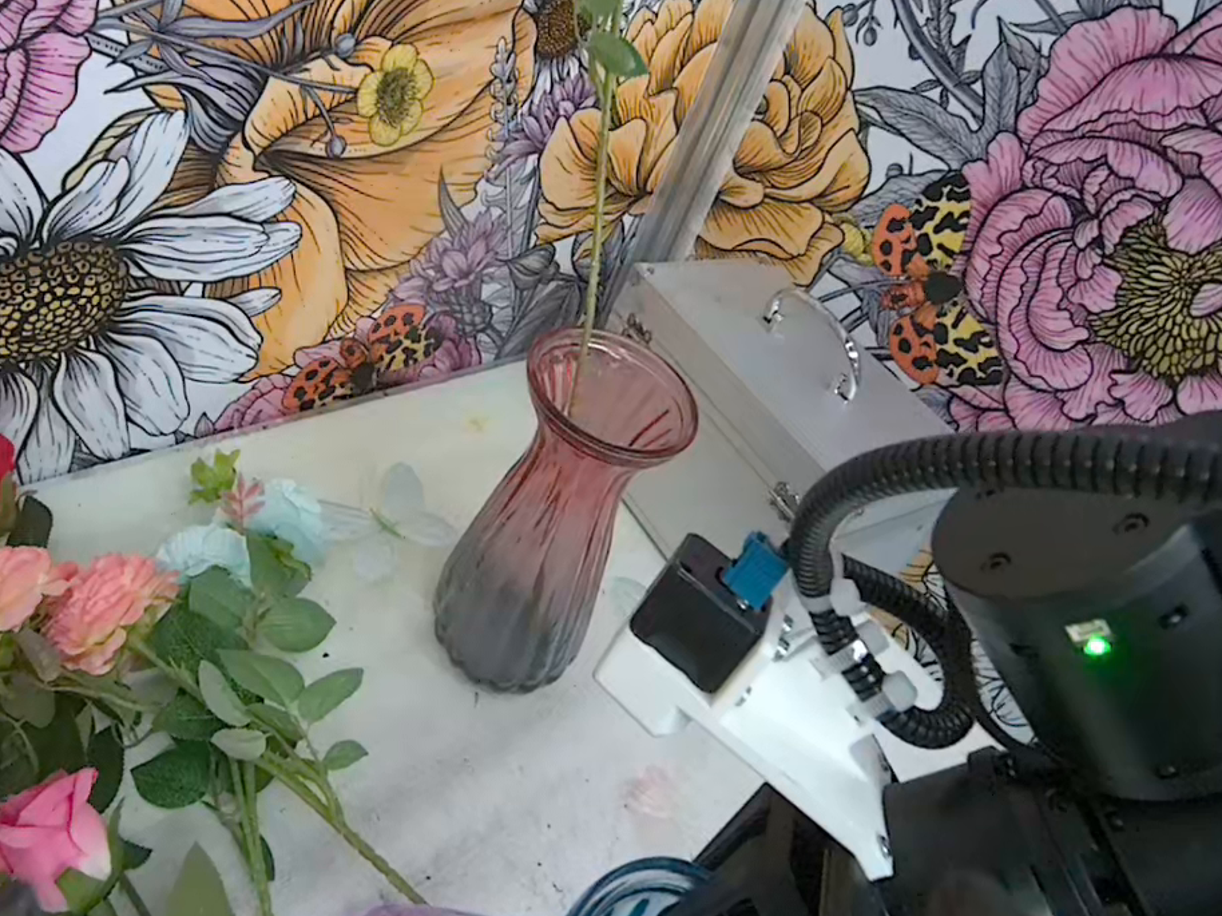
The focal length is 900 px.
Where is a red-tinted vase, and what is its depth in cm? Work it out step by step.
Pixel: (522, 571)
Edges: (492, 689), (633, 341)
Size in the image = sqrt((633 - 492)^2 + (689 - 341)^2) = 375 px
Physical size: about 22.8 cm
Distance = focal length * physical size / size in the image = 900 * 22.8 / 375 = 54.7 cm
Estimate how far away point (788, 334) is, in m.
0.712
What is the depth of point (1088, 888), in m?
0.222
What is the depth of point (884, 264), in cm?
75.6
